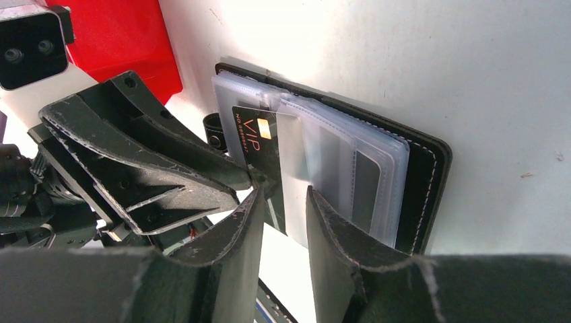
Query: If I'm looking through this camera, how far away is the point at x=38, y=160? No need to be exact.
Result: 22 cm.
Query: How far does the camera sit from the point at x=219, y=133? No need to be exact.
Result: 21 cm.
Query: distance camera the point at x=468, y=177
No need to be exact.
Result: 9 cm.
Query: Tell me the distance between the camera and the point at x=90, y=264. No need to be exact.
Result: 3 cm.
